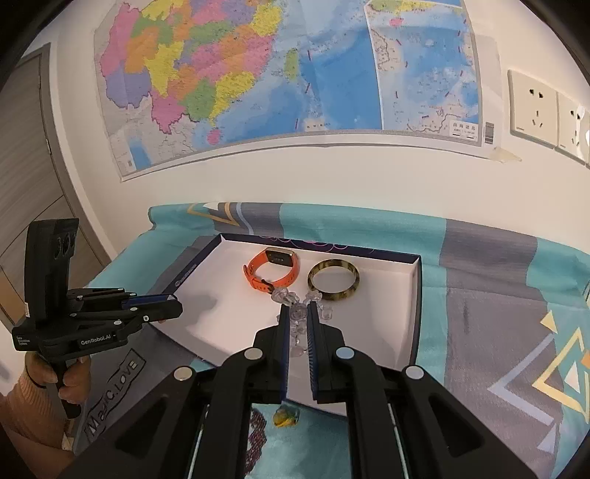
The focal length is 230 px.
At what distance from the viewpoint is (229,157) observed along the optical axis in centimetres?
36.1

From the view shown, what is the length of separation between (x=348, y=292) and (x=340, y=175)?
16.6 cm

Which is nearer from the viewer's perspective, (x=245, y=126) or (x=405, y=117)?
(x=405, y=117)

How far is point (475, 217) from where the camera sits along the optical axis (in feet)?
0.795

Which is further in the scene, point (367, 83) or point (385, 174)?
point (385, 174)

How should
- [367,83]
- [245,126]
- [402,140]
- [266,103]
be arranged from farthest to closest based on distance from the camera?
[245,126] > [266,103] > [402,140] > [367,83]

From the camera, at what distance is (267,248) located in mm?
304

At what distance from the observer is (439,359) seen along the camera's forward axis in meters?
0.166

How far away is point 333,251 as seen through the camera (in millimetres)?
283

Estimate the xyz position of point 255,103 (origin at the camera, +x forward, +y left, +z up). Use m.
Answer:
(0.278, 0.061, 0.225)

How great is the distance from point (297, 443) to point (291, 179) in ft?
1.116

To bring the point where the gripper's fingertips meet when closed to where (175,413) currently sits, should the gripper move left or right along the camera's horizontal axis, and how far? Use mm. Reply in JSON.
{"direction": "left", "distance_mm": 34}

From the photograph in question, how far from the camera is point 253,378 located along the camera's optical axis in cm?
6.7

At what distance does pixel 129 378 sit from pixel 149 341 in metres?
0.062

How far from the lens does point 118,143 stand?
1.523ft

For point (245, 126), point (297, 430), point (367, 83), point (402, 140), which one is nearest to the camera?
point (297, 430)

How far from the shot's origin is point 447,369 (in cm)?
15.5

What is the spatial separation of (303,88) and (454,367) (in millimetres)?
364

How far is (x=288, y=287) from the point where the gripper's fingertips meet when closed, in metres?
0.146

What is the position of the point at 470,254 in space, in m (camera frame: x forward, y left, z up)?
(0.254, -0.248, 0.001)

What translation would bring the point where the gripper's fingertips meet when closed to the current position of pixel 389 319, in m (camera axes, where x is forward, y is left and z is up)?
(0.085, -0.095, -0.031)

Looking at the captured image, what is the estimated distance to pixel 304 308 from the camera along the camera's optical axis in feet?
0.436

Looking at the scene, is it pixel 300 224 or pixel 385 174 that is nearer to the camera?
pixel 385 174

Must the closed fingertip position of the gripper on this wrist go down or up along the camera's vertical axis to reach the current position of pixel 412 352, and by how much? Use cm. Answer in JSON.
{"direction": "down", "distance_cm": 4.8}

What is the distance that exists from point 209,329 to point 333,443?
18.3cm

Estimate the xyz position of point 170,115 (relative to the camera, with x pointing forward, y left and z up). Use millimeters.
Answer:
(342, 257, 284)

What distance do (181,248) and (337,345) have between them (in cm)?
40.1
